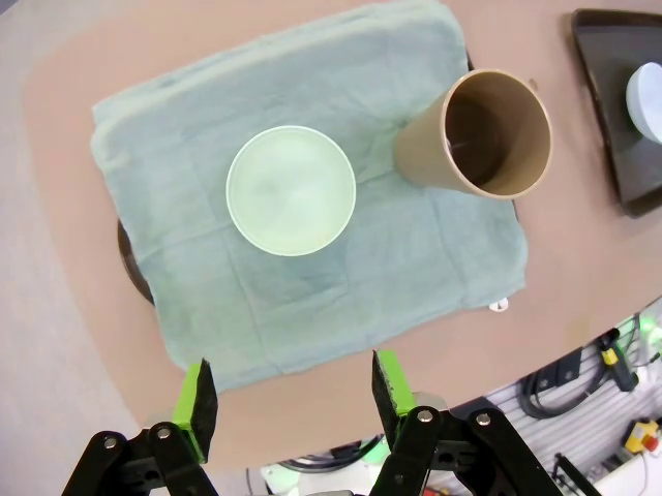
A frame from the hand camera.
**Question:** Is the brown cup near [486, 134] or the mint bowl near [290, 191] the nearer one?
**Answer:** The brown cup is closer to the camera.

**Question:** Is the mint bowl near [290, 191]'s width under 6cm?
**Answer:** no

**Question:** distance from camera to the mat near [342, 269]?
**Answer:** That's 38.6cm.

